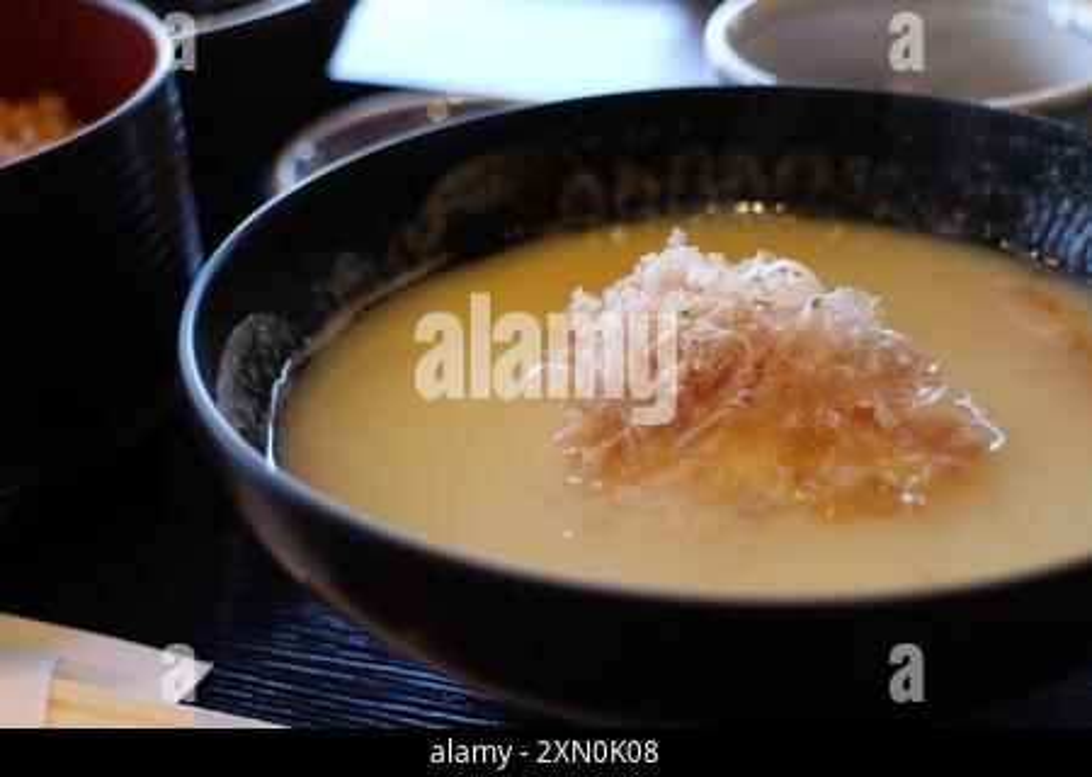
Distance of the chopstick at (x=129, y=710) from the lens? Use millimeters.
approximately 361 mm
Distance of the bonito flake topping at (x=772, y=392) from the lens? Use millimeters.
approximately 374 mm
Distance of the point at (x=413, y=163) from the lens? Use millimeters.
approximately 428 mm
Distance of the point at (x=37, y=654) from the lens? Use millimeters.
approximately 379 mm
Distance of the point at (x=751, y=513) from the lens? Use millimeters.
approximately 362 mm
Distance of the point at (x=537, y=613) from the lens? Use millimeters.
approximately 304 mm
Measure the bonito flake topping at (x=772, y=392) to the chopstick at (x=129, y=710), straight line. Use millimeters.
approximately 129 mm
